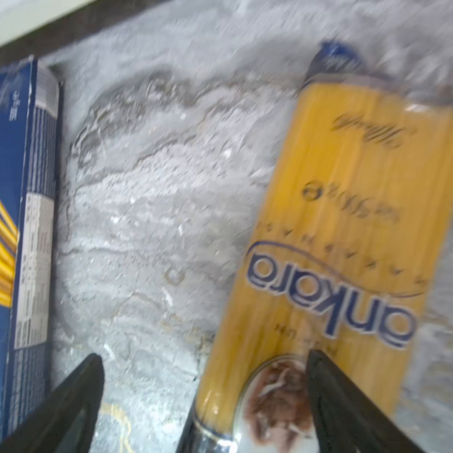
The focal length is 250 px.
on the wrist cam picture how far up or down is the gold-and-dark-blue bag located at 346,235 from where the fingers aim Answer: 2.7 centimetres up.
Exercise: find the lateral displacement from the fingertips to the gold-and-dark-blue bag located at 346,235. Answer: 7.3 centimetres right.
Would the gold-and-dark-blue bag located at 346,235 remain out ahead of the end effector after it moves 7 centimetres forward? Answer: No.
